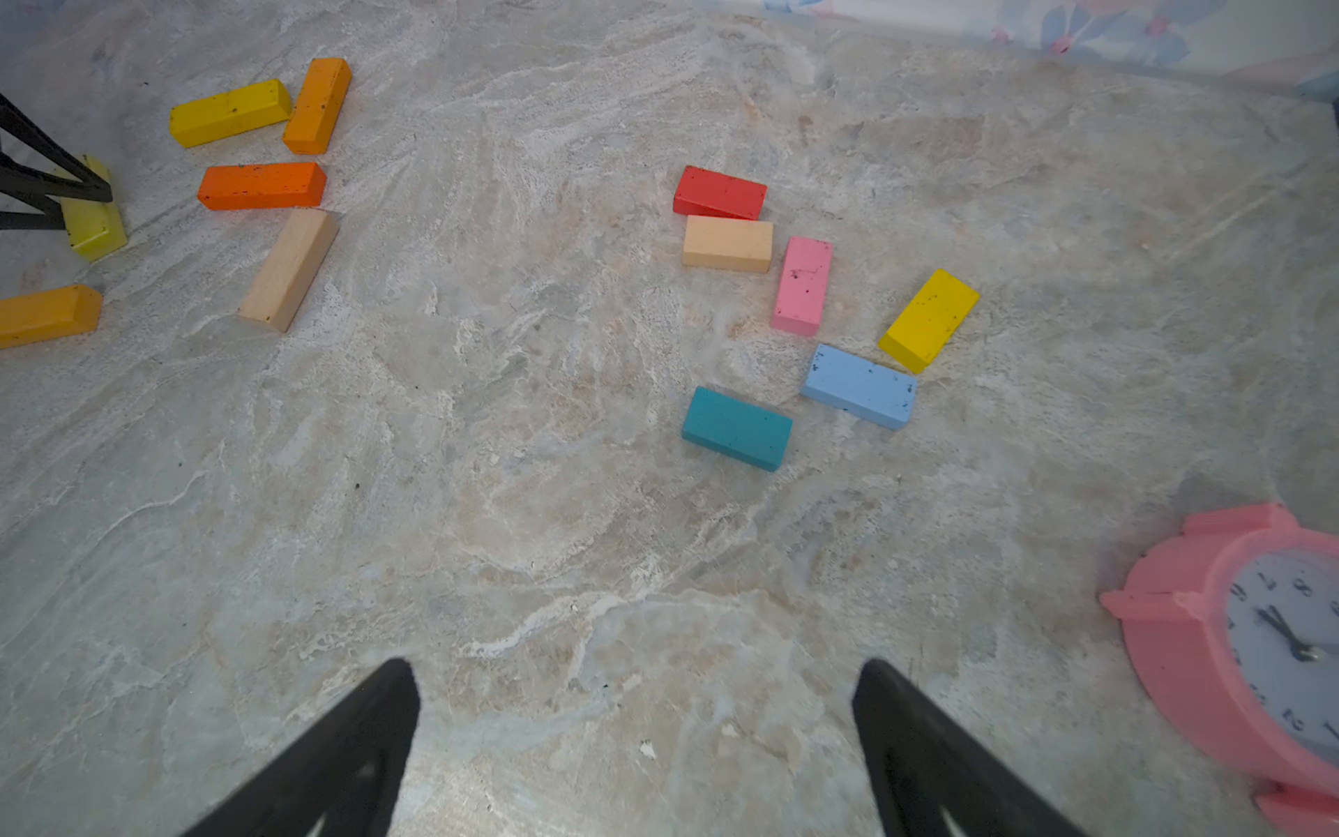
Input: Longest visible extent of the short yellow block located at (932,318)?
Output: about 6.5 cm
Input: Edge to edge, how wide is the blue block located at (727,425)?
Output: about 3.1 cm
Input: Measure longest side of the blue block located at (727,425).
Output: about 6.0 cm
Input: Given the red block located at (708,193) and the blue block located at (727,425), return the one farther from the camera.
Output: the red block
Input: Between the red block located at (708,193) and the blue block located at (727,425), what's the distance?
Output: about 16.4 cm
